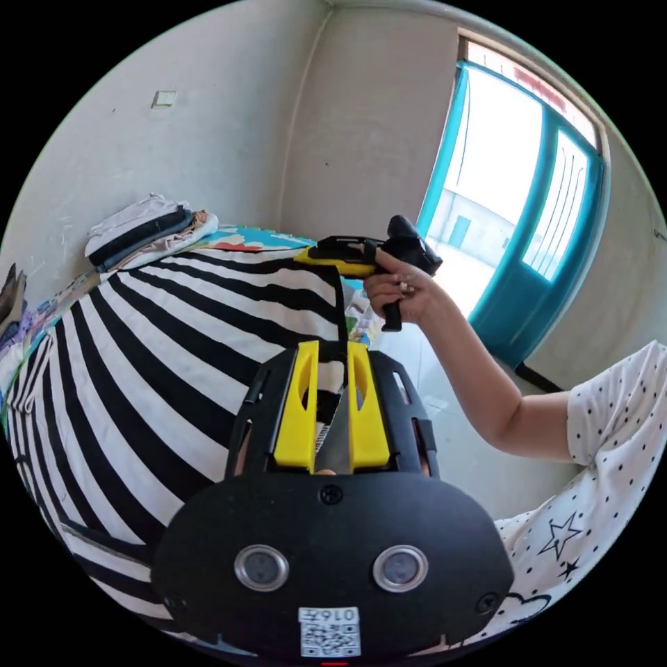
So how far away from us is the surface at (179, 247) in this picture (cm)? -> 54.6 centimeters
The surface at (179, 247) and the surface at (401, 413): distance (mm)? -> 865 millimeters
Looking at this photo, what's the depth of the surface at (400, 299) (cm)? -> 25.1 centimeters
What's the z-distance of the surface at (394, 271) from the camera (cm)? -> 24.9 centimeters
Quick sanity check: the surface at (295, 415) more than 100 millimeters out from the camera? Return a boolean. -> false
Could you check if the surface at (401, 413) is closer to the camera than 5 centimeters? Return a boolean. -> false
